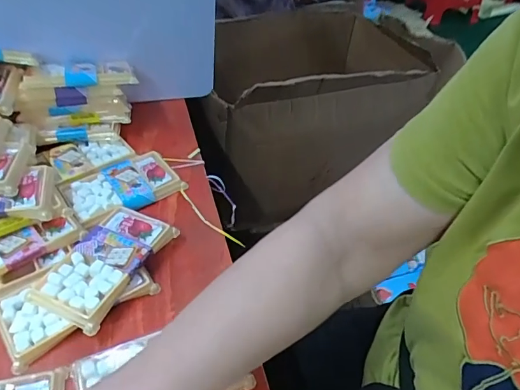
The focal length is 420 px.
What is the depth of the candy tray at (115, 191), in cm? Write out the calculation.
Edges: (71, 208), (171, 168)
Real span: about 13.1 cm
Span in pixels = sqrt((171 - 71)^2 + (208 - 168)^2) = 108 px
Distance = focal length * real span / span in pixels = 420 * 13.1 / 108 = 50.9 cm
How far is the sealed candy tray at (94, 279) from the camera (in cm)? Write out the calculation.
Edges: (142, 214), (57, 315)
Real span: about 13.2 cm
Span in pixels = sqrt((142 - 57)^2 + (315 - 214)^2) = 132 px
Distance = focal length * real span / span in pixels = 420 * 13.2 / 132 = 42.0 cm
